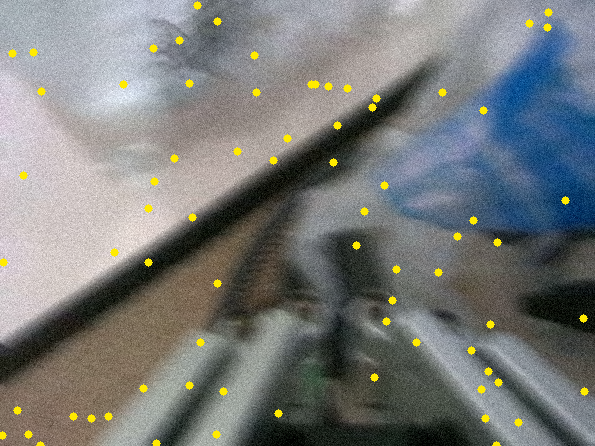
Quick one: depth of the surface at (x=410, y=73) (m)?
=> 0.49
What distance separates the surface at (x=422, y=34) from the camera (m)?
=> 0.45
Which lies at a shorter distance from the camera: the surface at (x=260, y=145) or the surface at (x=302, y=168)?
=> surface at (x=260, y=145)
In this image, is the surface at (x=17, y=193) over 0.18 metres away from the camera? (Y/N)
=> Y
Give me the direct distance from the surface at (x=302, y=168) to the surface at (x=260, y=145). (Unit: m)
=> 0.09
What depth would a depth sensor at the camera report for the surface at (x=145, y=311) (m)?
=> 0.42
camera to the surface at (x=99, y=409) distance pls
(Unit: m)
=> 0.38
